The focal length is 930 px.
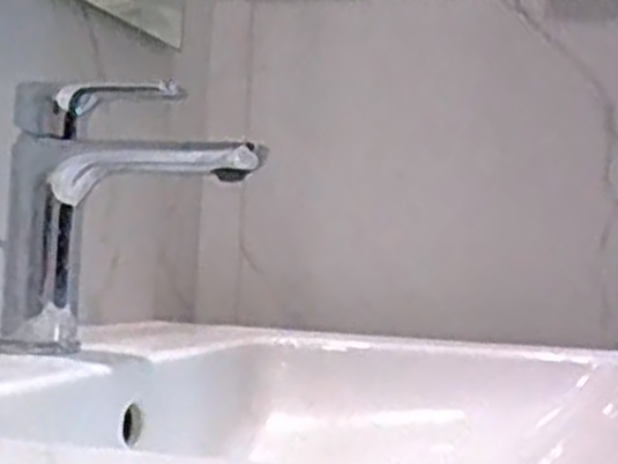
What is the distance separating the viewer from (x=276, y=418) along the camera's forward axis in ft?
2.202

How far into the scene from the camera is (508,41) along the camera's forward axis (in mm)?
867

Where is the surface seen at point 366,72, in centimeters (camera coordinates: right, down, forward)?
(5.7, -15.8, 91.9)

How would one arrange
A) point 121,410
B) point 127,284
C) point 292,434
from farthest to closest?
point 127,284, point 292,434, point 121,410

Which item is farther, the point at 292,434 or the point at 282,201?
the point at 282,201

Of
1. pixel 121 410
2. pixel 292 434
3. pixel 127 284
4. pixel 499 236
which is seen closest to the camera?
pixel 121 410

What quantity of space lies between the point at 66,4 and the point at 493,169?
423 mm

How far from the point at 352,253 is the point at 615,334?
0.870ft

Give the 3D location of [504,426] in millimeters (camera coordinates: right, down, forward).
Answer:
(127, 126, 598)

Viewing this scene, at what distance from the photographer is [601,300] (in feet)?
2.777

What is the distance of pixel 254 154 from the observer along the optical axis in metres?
0.529

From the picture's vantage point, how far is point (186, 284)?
902 millimetres

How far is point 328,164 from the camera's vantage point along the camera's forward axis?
929 mm

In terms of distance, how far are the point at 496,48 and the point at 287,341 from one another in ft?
1.164

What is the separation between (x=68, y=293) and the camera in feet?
1.871

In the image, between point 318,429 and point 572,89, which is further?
point 572,89

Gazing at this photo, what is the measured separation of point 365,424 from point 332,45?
1.367ft

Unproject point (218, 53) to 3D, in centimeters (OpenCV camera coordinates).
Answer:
(-9.1, -18.0, 94.4)

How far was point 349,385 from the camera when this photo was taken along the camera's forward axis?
690 mm

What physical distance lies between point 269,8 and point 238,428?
0.444 metres

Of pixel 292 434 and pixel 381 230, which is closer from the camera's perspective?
pixel 292 434

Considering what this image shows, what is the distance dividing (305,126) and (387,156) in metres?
0.087

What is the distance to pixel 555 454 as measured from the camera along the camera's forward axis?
552 mm
